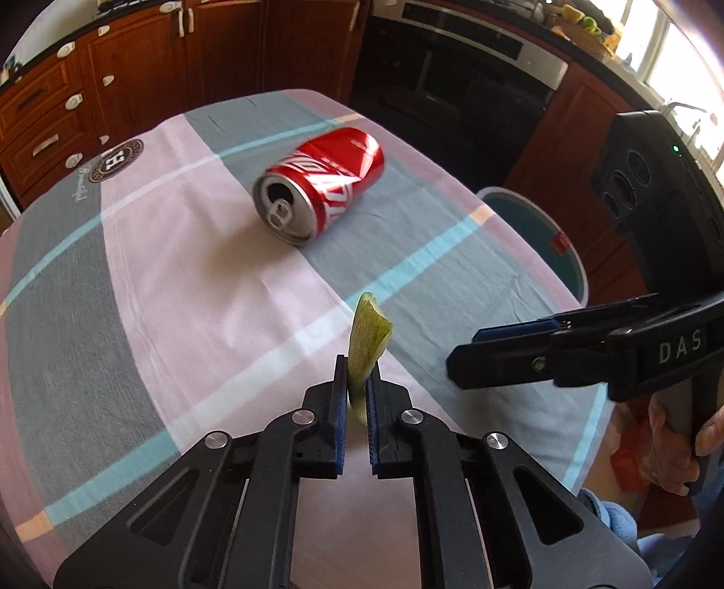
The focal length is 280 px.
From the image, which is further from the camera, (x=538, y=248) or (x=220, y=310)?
(x=538, y=248)

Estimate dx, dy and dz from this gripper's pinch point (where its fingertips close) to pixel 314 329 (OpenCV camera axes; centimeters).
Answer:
(-2.2, -1.5, 2.9)

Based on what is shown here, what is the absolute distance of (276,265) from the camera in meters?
0.177

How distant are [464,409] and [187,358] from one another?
0.545ft

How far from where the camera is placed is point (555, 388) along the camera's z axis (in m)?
0.165

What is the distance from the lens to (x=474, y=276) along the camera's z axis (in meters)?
0.204

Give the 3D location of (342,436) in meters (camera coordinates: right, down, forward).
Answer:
(-0.003, 0.042, 0.075)

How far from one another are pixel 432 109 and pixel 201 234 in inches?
29.97

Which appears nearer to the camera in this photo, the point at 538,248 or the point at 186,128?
the point at 186,128

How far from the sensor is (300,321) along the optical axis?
16.1cm

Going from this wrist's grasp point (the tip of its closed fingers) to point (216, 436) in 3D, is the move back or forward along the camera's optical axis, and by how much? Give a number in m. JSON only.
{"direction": "back", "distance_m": 0.064}

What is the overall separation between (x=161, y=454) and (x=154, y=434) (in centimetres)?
1.2

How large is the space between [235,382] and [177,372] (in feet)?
0.121

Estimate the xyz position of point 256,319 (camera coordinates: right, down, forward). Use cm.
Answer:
(-5.7, 1.4, 15.6)

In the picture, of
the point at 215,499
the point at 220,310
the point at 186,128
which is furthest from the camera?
the point at 186,128

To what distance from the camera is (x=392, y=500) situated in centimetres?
11.6

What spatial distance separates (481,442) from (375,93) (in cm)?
97.1

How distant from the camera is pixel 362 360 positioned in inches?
3.99

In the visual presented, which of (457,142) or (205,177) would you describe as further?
(457,142)

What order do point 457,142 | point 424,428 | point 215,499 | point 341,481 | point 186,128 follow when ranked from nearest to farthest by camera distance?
1. point 215,499
2. point 424,428
3. point 341,481
4. point 186,128
5. point 457,142

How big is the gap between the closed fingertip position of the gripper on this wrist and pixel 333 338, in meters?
0.032

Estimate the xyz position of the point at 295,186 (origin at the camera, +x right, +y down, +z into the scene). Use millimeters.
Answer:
(-32, -60, 146)

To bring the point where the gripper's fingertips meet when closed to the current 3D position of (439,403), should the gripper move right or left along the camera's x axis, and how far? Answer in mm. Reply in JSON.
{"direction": "right", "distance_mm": 50}

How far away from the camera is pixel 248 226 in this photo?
19.0cm

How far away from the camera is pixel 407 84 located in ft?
2.126

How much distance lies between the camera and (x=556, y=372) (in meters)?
0.074

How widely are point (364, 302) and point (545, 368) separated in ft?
0.237
